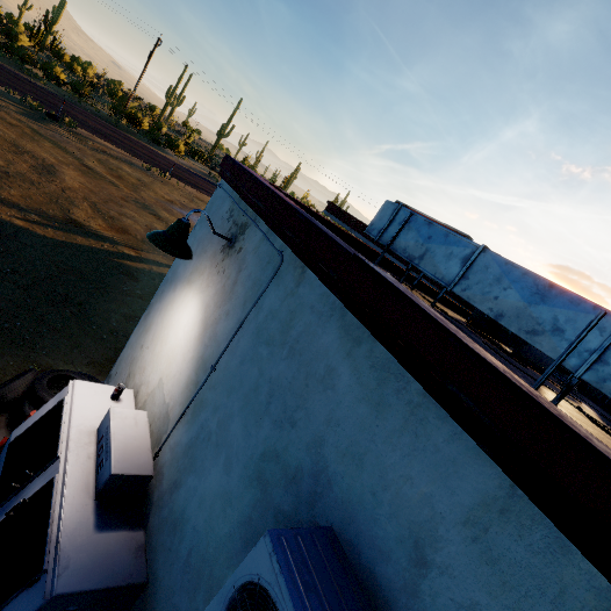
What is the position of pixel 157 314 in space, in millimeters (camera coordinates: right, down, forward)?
(-1829, 96, 4587)

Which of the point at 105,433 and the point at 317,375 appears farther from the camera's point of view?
the point at 105,433

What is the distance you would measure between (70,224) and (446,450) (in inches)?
489

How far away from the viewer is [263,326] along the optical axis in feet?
9.13

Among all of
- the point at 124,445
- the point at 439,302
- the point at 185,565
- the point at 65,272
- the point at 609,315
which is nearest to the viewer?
the point at 609,315

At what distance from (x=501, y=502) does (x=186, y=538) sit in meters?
2.19

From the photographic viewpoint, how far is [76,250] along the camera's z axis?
9.87 m

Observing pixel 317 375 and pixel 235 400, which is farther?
pixel 235 400

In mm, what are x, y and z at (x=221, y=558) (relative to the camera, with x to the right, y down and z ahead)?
(-508, 1515, 2325)

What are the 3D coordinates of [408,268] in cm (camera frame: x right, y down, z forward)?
(103, -38, 374)

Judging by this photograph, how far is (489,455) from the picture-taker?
136cm

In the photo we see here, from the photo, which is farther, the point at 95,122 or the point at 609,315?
the point at 95,122

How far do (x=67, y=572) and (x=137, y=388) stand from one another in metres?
1.92

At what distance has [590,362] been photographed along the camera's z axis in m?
2.08

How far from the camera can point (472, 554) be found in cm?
136

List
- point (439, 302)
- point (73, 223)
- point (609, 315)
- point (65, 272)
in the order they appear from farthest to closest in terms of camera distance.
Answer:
point (73, 223)
point (65, 272)
point (439, 302)
point (609, 315)

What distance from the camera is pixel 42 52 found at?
154 feet

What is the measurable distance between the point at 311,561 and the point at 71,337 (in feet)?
22.9

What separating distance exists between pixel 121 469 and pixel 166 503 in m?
0.45

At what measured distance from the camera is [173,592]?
256 centimetres

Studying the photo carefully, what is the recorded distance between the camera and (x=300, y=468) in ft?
6.82

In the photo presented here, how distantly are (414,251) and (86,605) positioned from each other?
11.6 ft

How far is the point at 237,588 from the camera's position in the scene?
5.10 feet
